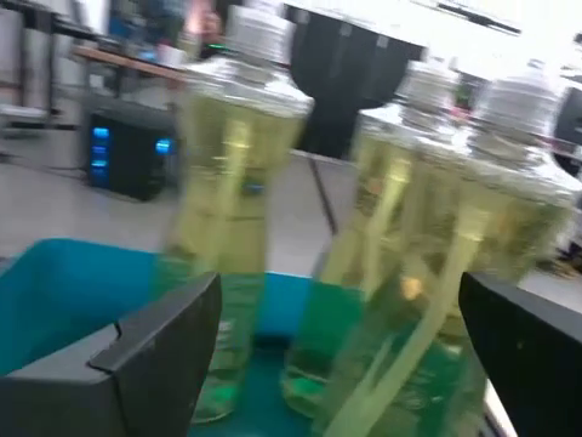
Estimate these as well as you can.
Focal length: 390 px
**Please report the distance between the lens and the surface at 180,230. Give it in metres. Tell me briefly.**
Around 0.215 m.

**Need depth of the surface at 165,278 from the camera. Give it in metres. Tell me briefly.**
Depth: 0.221 m.

**The surface at 457,26 and the surface at 376,216: which of them is farther from the lens? Tell me briefly.**
The surface at 457,26 is further.

**Need the farther of the surface at 235,363 and the surface at 58,197 from the camera. Tell me briefly.**
The surface at 58,197 is the more distant one.

**Depth reading at the surface at 136,348? Give it in metres. Tell me briefly.**
The camera is 0.065 m from the surface at 136,348.

